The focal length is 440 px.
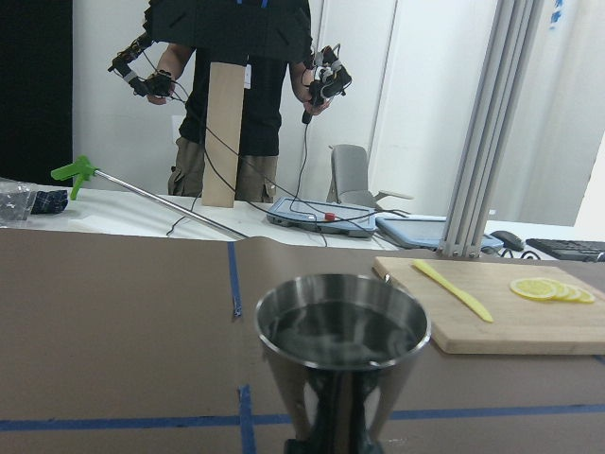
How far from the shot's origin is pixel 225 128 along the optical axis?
3.998 ft

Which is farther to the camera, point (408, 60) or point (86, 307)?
point (408, 60)

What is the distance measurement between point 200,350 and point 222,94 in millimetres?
930

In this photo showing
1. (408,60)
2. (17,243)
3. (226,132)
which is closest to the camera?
(17,243)

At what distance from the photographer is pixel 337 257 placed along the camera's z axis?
694mm

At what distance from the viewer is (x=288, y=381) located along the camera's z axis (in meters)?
0.17

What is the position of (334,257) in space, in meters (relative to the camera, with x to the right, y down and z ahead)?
(0.049, 0.045, 0.692)

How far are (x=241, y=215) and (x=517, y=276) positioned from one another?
76.4cm

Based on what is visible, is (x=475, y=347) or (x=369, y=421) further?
(x=475, y=347)

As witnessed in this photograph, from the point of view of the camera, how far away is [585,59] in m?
2.29

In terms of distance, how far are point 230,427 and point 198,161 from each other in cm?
138.7

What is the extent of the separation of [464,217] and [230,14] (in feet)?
2.66

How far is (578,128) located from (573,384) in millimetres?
2335

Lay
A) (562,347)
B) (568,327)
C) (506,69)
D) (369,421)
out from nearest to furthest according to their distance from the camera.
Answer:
(369,421), (562,347), (568,327), (506,69)

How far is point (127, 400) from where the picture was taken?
1.093 feet

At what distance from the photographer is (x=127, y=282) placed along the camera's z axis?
522mm

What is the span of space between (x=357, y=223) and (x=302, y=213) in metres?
0.15

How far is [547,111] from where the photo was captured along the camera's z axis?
7.968ft

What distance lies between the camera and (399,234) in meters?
1.15

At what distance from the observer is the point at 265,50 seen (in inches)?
46.51

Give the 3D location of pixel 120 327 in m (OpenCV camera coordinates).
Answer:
(-0.177, 0.095, 0.427)

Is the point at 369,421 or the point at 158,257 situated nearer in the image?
the point at 369,421

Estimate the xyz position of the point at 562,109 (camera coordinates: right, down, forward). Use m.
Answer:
(1.421, -0.657, 2.395)
